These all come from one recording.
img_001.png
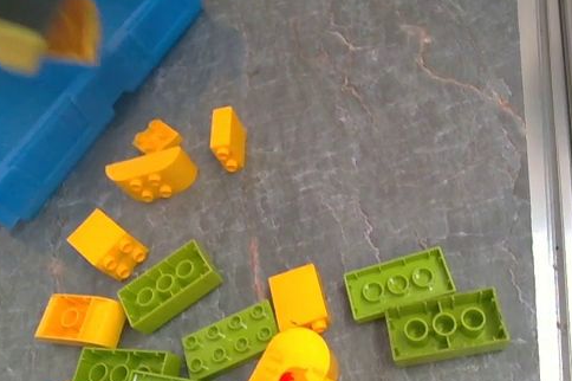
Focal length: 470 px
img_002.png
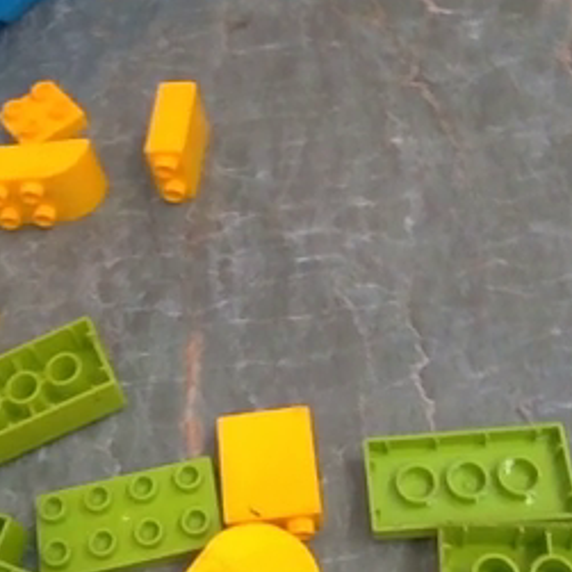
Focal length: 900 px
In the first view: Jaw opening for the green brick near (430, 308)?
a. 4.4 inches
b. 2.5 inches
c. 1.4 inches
c. 1.4 inches
